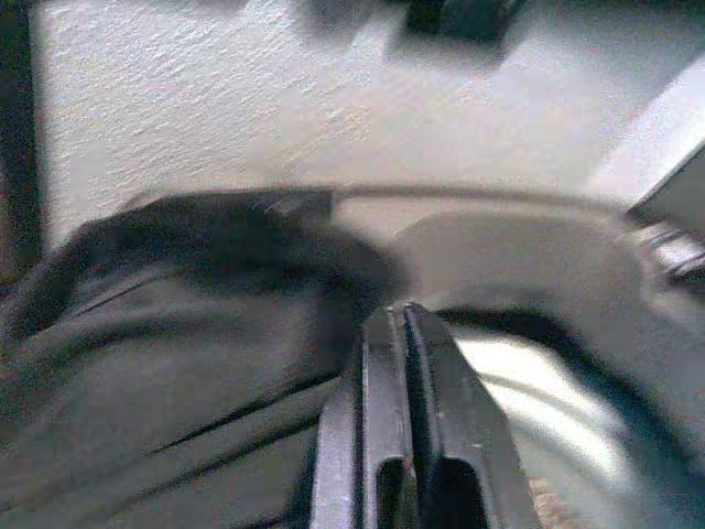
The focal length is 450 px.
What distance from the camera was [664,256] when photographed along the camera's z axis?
312 millimetres

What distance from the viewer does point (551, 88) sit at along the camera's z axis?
0.45 meters

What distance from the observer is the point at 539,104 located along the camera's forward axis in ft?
1.51

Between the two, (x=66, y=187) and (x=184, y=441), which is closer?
(x=184, y=441)

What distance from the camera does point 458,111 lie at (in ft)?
1.44

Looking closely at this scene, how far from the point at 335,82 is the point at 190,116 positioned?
124 mm

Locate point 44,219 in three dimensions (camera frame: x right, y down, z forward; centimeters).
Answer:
(-26.3, -3.4, 37.8)

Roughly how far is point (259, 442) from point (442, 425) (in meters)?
0.06

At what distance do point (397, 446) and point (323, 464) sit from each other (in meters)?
0.01

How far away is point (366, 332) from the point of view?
9.3 centimetres

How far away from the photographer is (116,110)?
33.8 cm

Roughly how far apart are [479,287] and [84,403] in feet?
0.85

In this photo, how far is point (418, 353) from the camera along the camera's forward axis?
0.276 feet

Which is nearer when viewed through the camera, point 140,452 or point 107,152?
point 140,452

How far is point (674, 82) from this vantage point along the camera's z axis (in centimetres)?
49.2

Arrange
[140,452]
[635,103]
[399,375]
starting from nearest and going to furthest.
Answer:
[399,375] → [140,452] → [635,103]

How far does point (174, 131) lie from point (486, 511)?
373 millimetres

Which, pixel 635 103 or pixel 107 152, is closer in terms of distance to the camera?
pixel 107 152

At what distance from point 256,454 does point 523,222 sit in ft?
0.78

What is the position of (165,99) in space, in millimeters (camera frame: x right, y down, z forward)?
(-146, -124, 345)

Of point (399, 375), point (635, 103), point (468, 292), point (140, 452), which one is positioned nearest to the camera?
point (399, 375)

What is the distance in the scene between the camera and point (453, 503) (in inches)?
2.68

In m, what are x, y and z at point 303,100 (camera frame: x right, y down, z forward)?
(-0.043, -0.136, 0.383)
